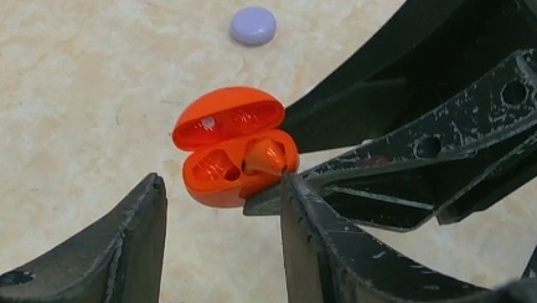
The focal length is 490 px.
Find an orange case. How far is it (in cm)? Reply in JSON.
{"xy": [223, 123], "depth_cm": 19.8}
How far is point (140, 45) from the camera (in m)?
0.543
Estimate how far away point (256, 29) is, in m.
0.521
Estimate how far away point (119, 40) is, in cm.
55.1
